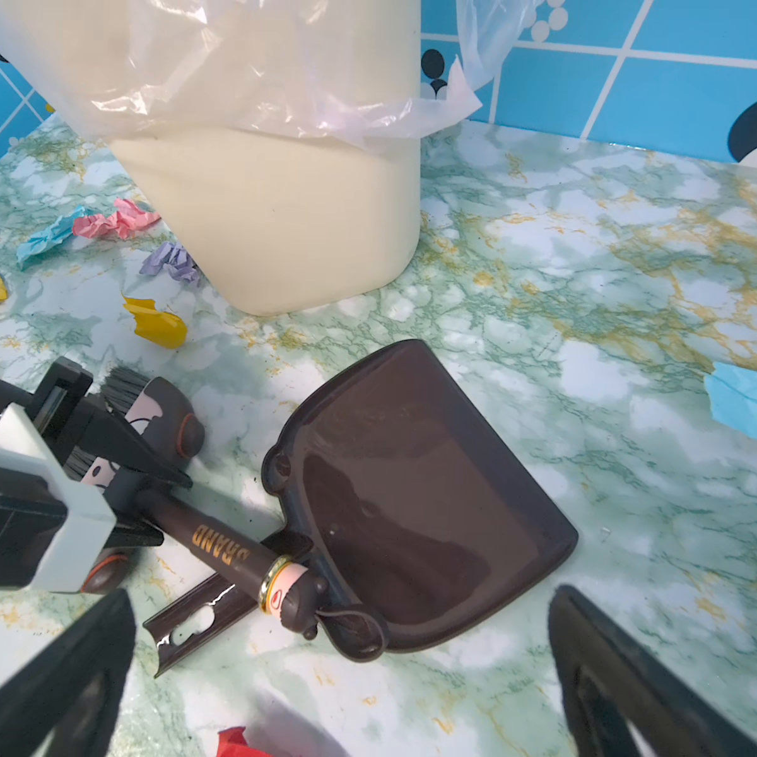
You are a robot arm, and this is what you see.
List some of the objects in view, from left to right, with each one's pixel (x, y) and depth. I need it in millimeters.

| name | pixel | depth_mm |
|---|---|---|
| light blue crumpled paper | [46, 238] | 477 |
| pink crumpled paper | [129, 219] | 456 |
| yellow crumpled paper | [166, 330] | 355 |
| purple crumpled paper | [181, 266] | 404 |
| brown dustpan | [388, 482] | 276 |

